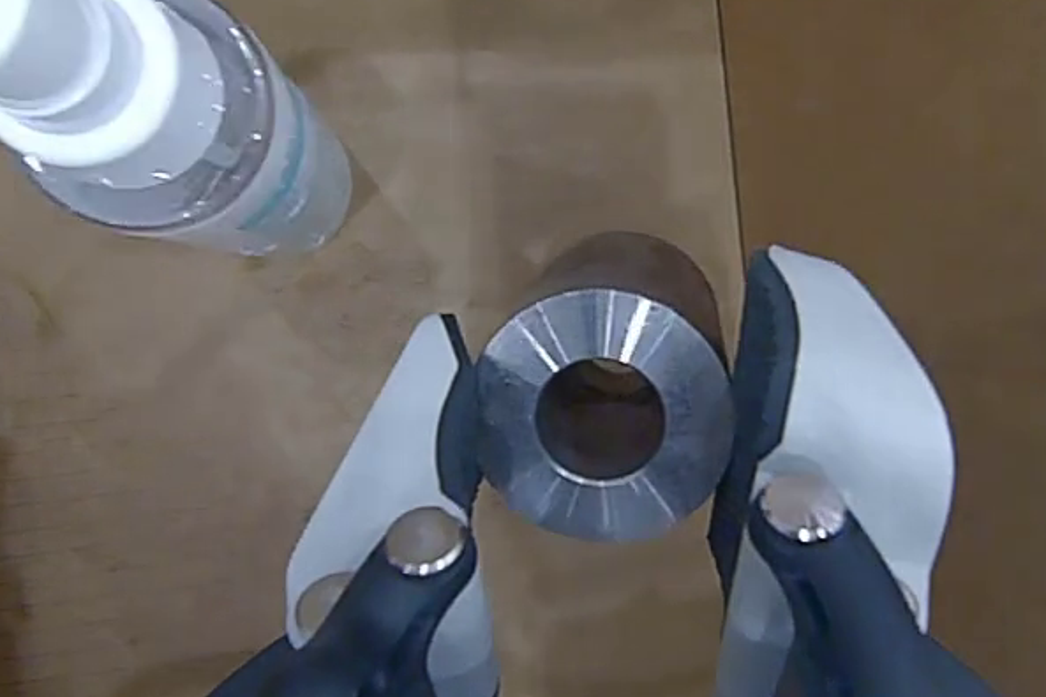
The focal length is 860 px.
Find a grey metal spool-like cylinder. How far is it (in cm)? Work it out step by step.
Location: (604, 397)
Endpoints: (479, 390), (727, 384)
Span in pixels = sqrt((727 - 479)^2 + (390 - 384)^2) = 248 px
Physical span: about 3.2 cm
Distance = focal length * physical span / span in pixels = 860 * 3.2 / 248 = 11.1 cm
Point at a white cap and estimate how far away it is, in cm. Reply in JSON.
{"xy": [64, 53], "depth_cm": 9.2}
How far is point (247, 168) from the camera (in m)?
0.137
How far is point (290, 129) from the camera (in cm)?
15.3
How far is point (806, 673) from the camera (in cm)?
7.9
